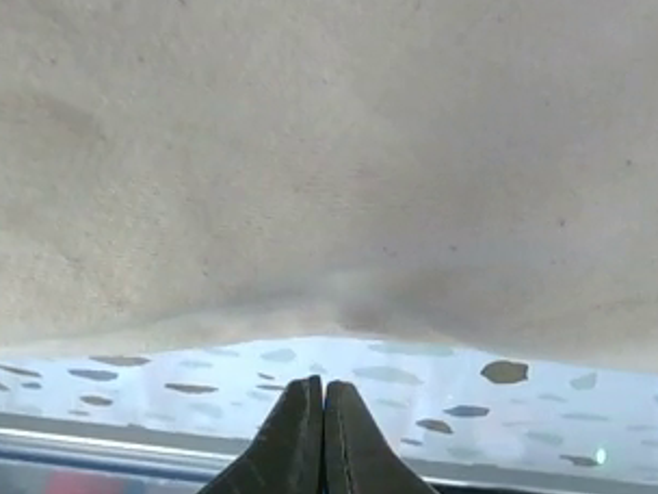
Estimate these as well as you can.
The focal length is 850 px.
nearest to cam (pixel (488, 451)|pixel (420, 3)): pixel (420, 3)
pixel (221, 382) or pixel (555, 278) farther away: pixel (221, 382)
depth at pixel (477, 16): 85 mm
